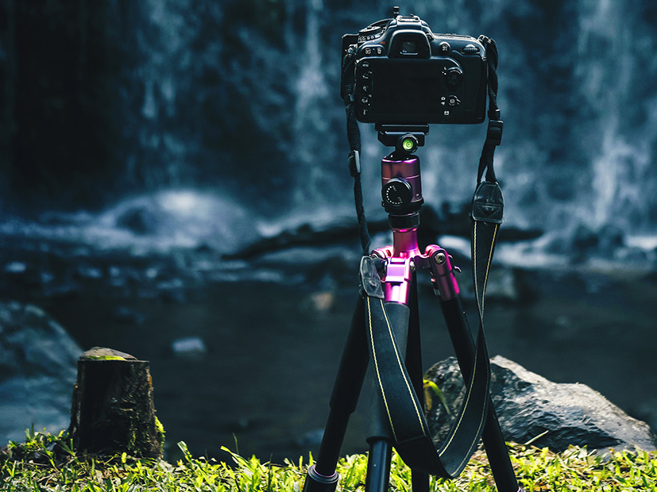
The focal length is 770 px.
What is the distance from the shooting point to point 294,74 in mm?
16387

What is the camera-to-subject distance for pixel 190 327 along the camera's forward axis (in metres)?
8.13

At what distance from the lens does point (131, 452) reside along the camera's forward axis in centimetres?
329

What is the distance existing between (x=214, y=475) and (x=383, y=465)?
1235 mm

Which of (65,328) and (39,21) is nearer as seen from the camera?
(65,328)

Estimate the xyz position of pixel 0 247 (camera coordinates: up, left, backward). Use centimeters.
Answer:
(-3, 487, -1221)

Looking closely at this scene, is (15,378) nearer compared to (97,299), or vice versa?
(15,378)

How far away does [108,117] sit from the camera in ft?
52.6

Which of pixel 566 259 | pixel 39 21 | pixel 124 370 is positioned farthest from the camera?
pixel 39 21

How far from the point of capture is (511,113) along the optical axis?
669 inches

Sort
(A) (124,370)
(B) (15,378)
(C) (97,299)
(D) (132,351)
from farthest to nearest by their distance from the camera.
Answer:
(C) (97,299) → (D) (132,351) → (B) (15,378) → (A) (124,370)

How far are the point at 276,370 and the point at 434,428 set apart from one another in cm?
306

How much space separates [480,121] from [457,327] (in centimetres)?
59

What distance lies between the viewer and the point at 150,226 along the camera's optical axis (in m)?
14.5

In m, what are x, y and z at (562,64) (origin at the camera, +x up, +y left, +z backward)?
(4.10, -5.30, -16.84)

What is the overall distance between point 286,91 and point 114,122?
11.5 ft

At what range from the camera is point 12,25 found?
1528 cm

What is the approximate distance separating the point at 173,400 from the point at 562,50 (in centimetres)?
1386

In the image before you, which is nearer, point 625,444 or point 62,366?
point 625,444

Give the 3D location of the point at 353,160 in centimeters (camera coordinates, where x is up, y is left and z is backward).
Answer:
(23, -7, -205)

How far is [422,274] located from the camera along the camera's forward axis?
2397 mm

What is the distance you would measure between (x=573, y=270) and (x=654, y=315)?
9.31 ft

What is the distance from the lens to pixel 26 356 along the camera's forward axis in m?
5.90
